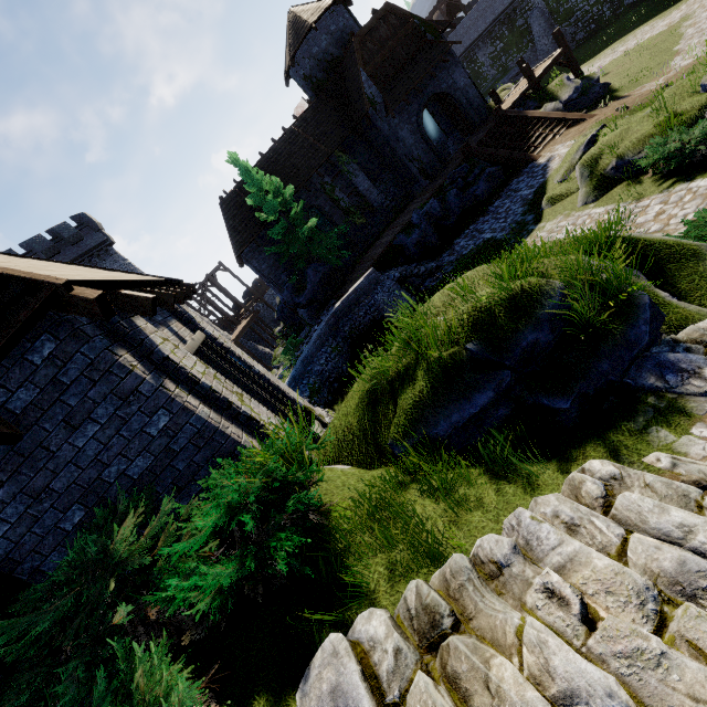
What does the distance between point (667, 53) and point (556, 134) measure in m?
8.92

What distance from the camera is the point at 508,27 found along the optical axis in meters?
40.8

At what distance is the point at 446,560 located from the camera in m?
3.07

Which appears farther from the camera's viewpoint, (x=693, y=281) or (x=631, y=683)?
(x=693, y=281)

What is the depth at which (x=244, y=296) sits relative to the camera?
51.9 m

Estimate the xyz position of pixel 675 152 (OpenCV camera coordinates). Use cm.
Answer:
(843, -525, 925)

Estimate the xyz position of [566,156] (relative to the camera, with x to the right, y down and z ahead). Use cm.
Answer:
(927, -859, 1541)

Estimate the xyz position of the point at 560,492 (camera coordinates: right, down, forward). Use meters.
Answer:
(2.11, 1.41, 3.59)

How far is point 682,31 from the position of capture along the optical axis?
67.4 feet

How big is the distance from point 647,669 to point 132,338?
18.9ft

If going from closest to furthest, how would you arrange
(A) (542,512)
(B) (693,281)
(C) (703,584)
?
(C) (703,584) < (A) (542,512) < (B) (693,281)

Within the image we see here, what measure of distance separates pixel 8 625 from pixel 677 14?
39.2 meters

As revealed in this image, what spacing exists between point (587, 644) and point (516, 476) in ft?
6.31

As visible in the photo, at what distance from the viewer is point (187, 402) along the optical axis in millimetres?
4730

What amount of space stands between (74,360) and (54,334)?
355 millimetres

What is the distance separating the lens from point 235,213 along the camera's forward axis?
78.5 ft

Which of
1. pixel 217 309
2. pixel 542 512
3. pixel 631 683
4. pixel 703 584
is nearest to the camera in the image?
pixel 631 683

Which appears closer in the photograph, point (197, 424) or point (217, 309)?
point (197, 424)

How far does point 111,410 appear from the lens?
4383 mm

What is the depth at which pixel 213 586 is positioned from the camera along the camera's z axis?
2939 mm

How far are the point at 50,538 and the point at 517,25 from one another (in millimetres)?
57634

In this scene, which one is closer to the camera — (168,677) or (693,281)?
(168,677)

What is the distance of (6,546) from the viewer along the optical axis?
14.2ft
